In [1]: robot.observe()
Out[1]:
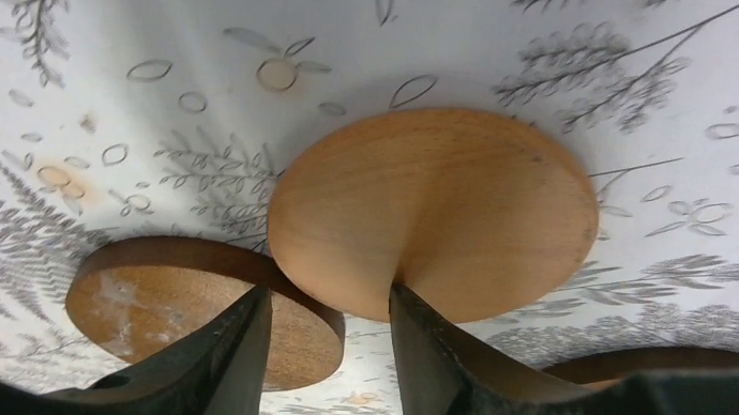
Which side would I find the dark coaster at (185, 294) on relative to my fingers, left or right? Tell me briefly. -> I'd say left.
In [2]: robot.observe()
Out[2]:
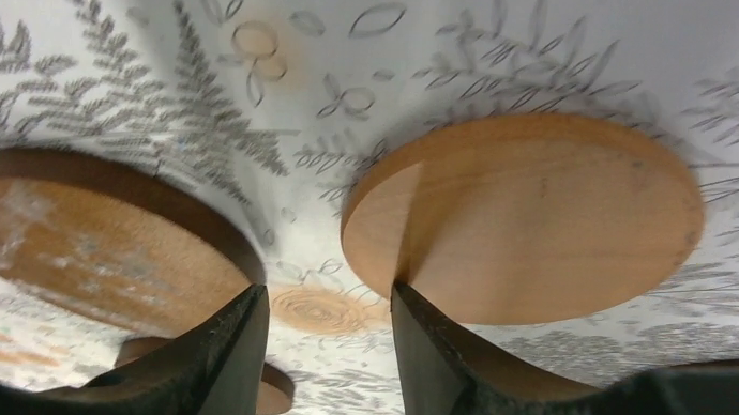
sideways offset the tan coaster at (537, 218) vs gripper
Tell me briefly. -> Best guess: 51 millimetres to the right.
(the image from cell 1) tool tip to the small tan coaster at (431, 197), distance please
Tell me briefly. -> It's 51 millimetres.
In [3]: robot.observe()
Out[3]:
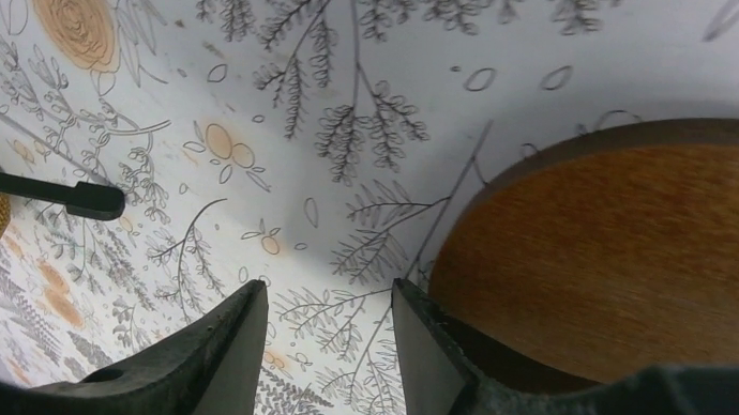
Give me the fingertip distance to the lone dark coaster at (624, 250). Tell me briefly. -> About 83 millimetres straight-line.
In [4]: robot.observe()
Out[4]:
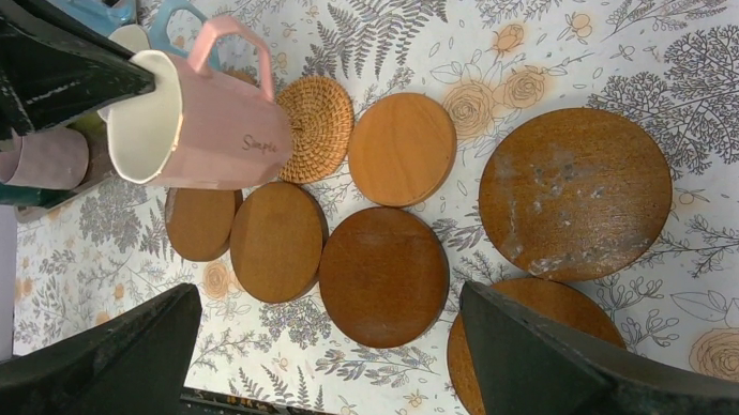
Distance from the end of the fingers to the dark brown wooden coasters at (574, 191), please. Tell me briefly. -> About 208 millimetres from the dark brown wooden coasters at (574, 191).
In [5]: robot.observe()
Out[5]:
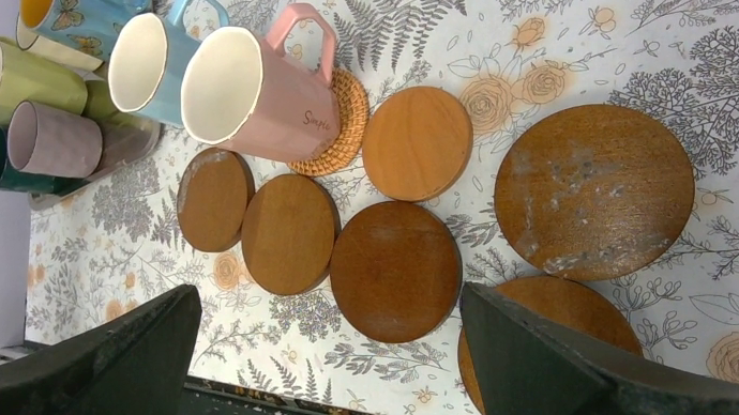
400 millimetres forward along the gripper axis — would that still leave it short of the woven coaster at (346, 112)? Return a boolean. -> false
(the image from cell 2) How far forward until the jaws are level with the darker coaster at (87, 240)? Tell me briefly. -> I'd say 10 millimetres.
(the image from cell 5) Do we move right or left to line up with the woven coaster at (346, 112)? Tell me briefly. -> Pretty sure it's right.
